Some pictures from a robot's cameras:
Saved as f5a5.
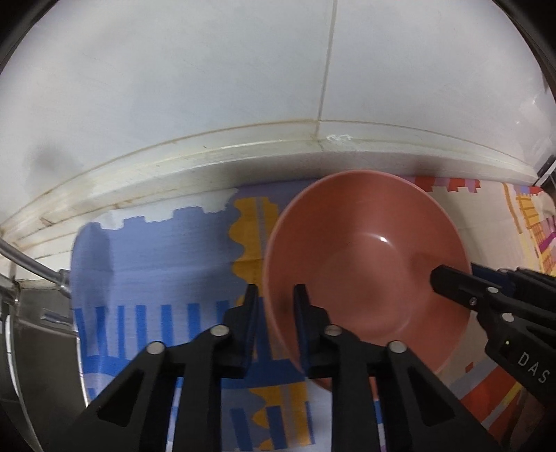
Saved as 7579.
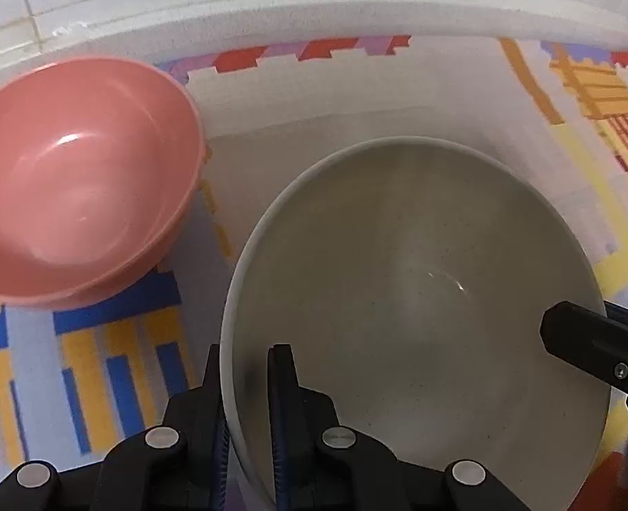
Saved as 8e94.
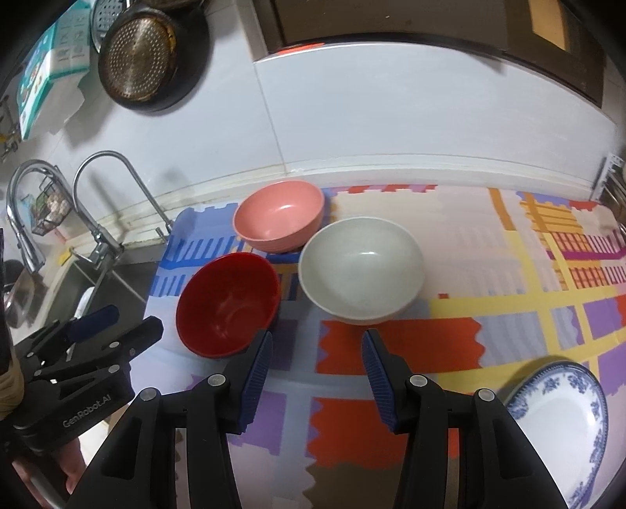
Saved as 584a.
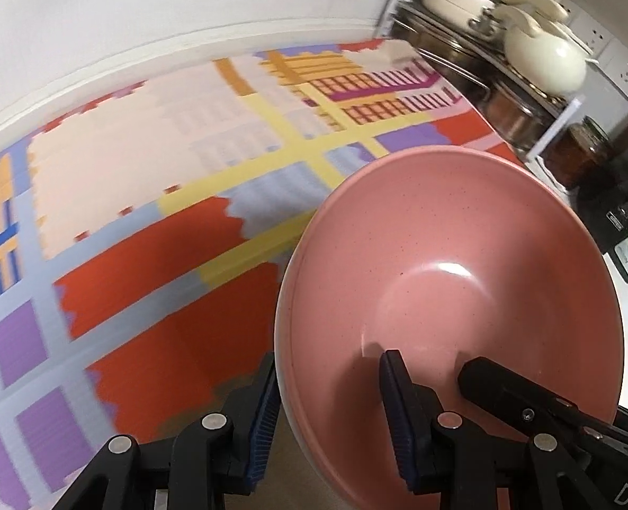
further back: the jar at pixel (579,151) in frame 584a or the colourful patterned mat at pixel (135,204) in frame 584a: The jar.
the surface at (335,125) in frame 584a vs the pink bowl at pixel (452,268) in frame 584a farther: The surface at (335,125) in frame 584a.
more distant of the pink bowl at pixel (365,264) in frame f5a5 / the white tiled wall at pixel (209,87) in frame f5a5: The pink bowl.
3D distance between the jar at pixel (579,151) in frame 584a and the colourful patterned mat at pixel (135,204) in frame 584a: 26.3in.
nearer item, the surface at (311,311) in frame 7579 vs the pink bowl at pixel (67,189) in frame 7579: The surface at (311,311) in frame 7579.
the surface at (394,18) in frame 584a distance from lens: 19.4in.
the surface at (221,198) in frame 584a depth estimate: 11.5in.
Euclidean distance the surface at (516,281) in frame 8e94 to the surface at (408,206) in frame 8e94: 7.5in.
